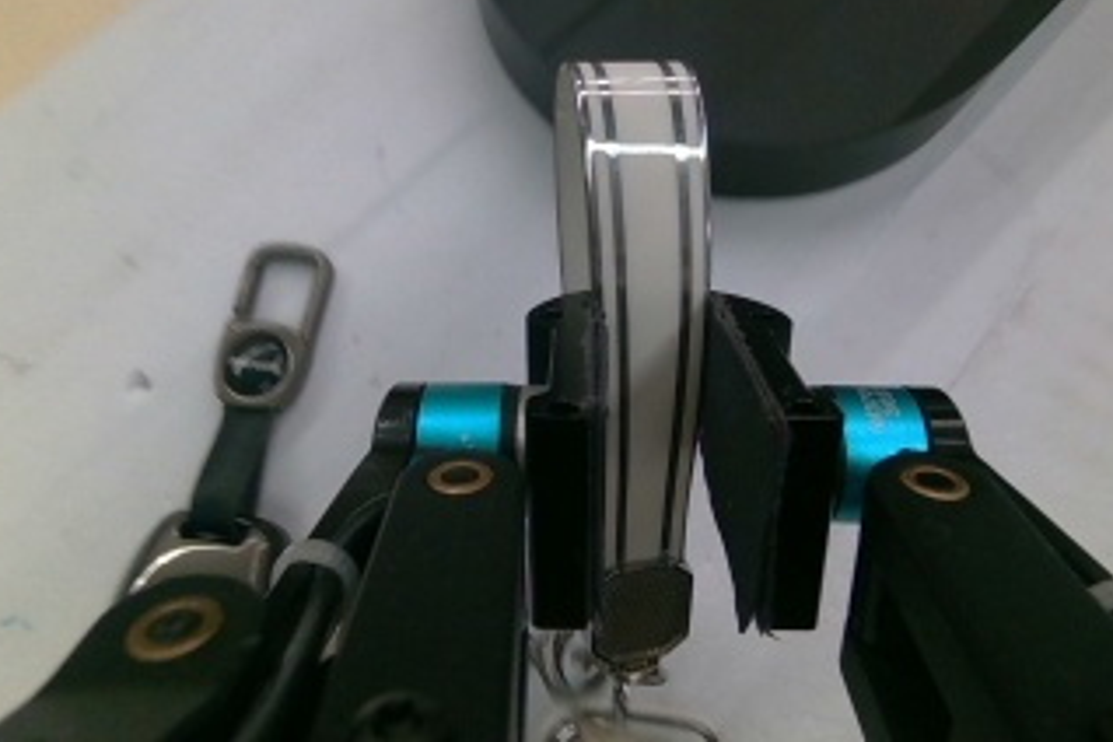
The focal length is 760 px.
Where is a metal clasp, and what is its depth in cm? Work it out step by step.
Position in the image: (264, 348)
Edge pixels: (250, 406), (296, 245)
Apparent span = sqrt((296 - 250)^2 + (406 - 245)^2) = 167 px
True span: about 4.2 cm
Distance = focal length * true span / apparent span = 760 * 4.2 / 167 = 19.1 cm
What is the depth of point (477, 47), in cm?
21.3
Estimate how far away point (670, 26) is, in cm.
21.2
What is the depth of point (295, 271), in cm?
19.4
